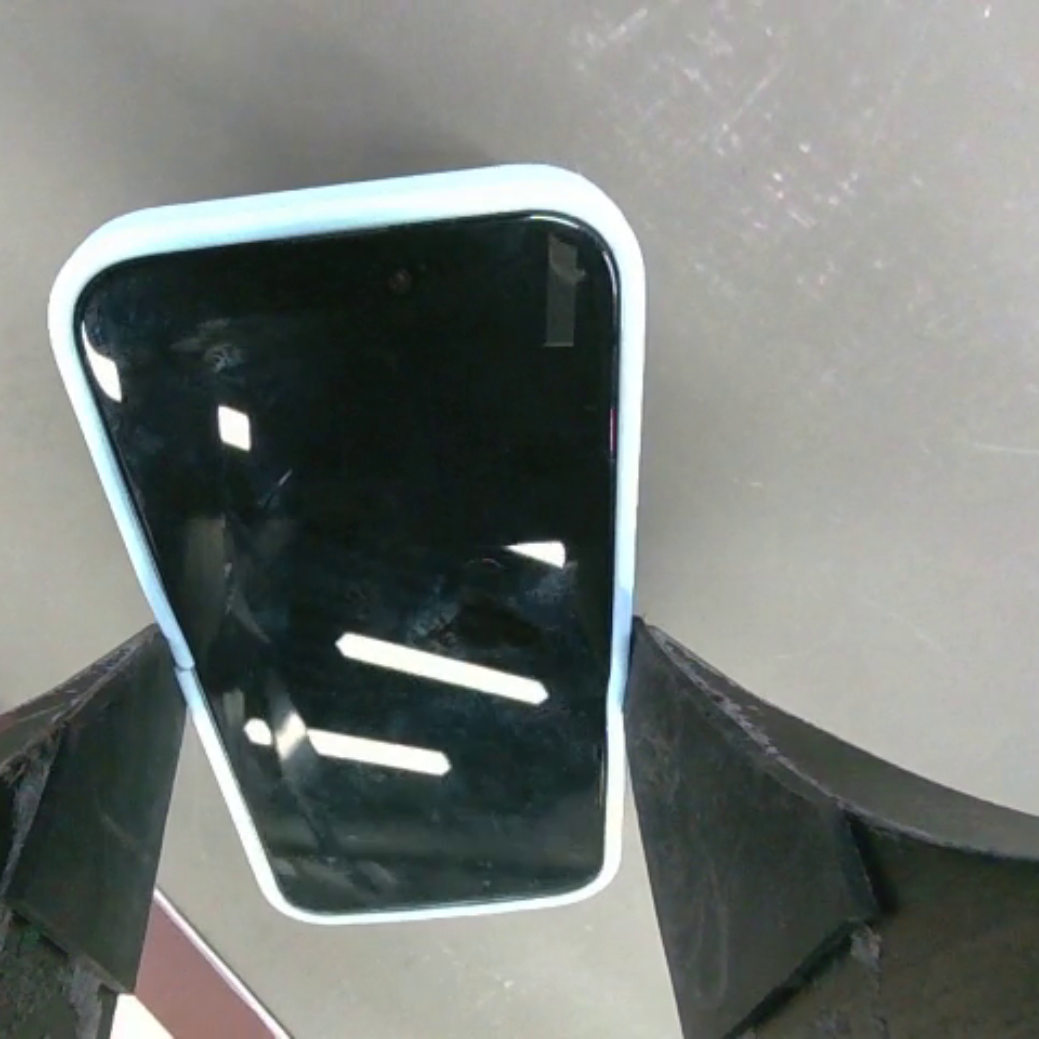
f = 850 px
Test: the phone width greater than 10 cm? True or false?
false
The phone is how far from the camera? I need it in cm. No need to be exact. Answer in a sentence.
Along the camera's viewing axis, the phone is 12 cm out.
